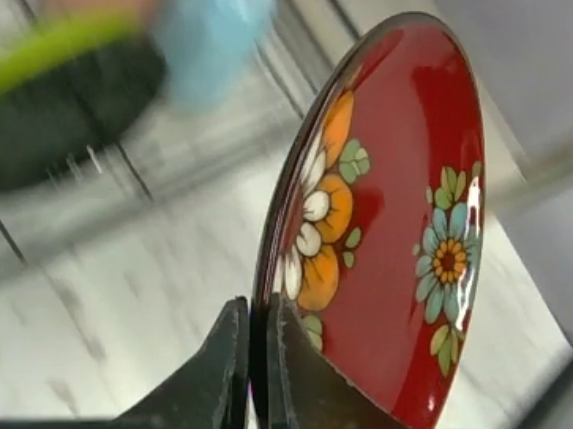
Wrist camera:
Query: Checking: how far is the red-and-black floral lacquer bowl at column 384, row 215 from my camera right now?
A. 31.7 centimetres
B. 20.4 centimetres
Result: B. 20.4 centimetres
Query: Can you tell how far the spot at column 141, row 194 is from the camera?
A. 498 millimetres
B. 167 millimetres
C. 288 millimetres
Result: A. 498 millimetres
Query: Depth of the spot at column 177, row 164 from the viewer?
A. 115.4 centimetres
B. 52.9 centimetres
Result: B. 52.9 centimetres
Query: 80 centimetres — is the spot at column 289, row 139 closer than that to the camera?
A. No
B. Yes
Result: B. Yes
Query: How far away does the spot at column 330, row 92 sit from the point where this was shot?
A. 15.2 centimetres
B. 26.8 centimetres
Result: A. 15.2 centimetres
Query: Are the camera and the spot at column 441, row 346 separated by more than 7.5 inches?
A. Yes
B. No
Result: A. Yes
